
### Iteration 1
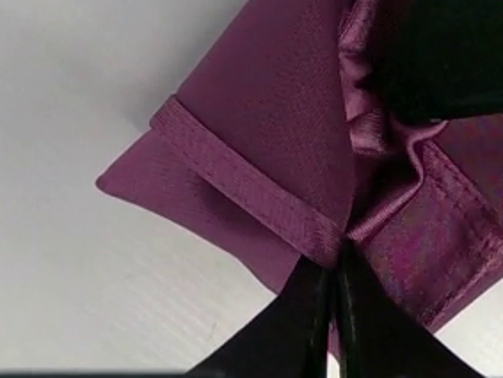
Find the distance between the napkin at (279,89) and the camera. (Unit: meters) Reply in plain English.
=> The estimated depth of the napkin at (279,89) from the camera is 0.13 m.
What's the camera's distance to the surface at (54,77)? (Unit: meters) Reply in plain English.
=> In camera coordinates, the surface at (54,77) has a depth of 0.17 m.
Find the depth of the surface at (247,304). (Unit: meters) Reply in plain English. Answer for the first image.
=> Measured from the camera, the surface at (247,304) is 0.18 m away.
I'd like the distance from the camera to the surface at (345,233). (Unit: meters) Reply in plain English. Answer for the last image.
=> The surface at (345,233) sits 0.14 m from the camera.

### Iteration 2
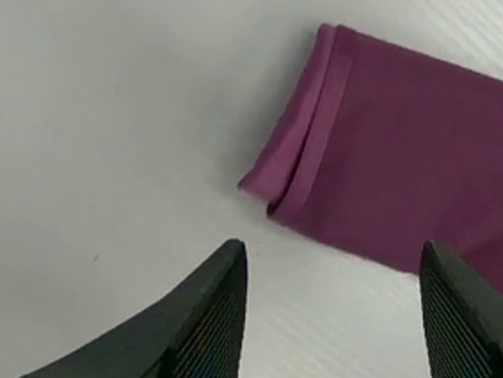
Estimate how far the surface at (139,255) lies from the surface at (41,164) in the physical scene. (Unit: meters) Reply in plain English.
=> The estimated distance from the surface at (139,255) to the surface at (41,164) is 0.05 m.
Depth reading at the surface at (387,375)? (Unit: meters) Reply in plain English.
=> The surface at (387,375) appears at a camera distance of 0.31 m.
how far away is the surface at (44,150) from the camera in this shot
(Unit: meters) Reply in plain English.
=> The camera is separated from the surface at (44,150) by 0.30 m.
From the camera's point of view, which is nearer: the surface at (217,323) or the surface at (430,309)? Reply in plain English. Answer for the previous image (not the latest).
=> Between the surface at (217,323) and the surface at (430,309), the one closer to the camera is the surface at (430,309).
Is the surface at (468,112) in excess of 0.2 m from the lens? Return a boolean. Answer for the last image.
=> True
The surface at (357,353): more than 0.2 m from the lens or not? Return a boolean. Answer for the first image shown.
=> False
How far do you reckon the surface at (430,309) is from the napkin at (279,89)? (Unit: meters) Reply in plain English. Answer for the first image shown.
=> As the crow flies, the surface at (430,309) to the napkin at (279,89) is 0.06 m.
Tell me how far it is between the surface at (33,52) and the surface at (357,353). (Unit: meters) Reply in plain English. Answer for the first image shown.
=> In the real scene, the surface at (33,52) and the surface at (357,353) are separated by 0.11 m, point to point.
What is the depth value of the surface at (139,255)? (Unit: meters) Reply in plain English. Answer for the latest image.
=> In camera coordinates, the surface at (139,255) has a depth of 0.31 m.
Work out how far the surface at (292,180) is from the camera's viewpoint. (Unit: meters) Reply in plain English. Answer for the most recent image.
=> The surface at (292,180) has a depth from the camera of 0.28 m.
